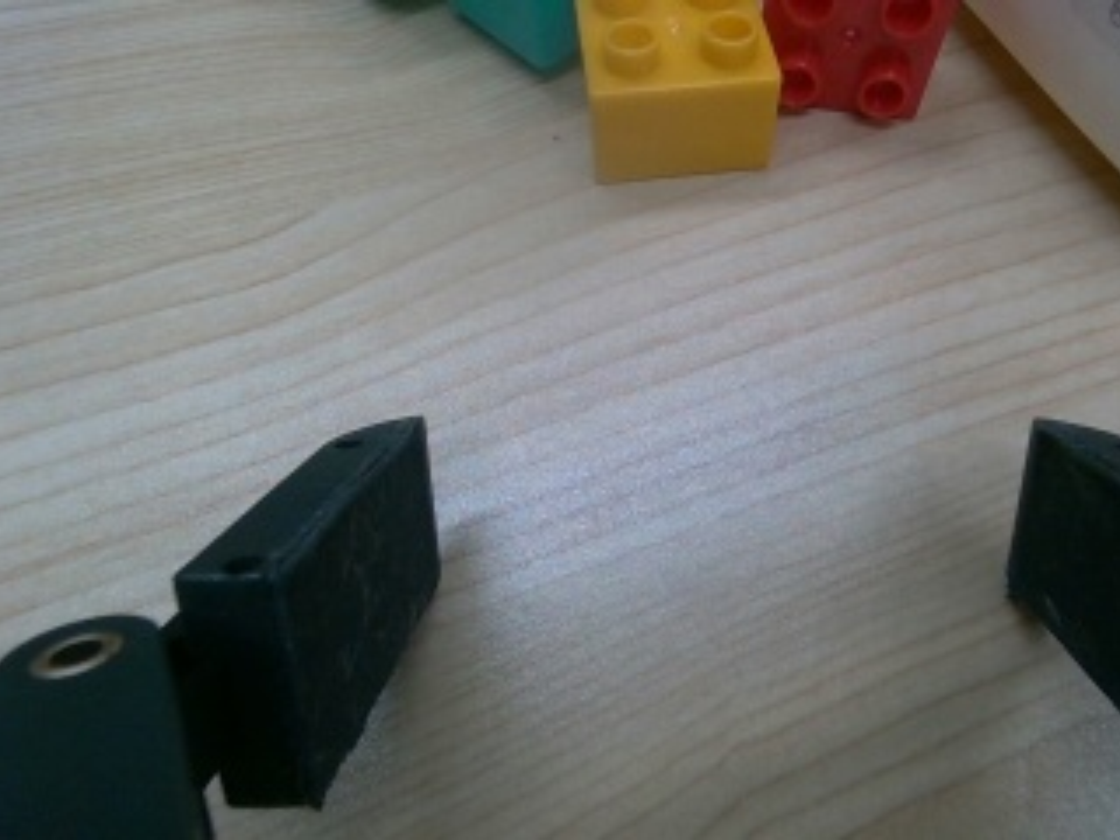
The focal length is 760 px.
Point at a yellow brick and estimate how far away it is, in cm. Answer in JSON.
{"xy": [680, 57], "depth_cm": 12.4}
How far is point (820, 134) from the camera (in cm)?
14.3
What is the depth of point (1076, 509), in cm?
7.7
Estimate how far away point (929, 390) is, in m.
0.116
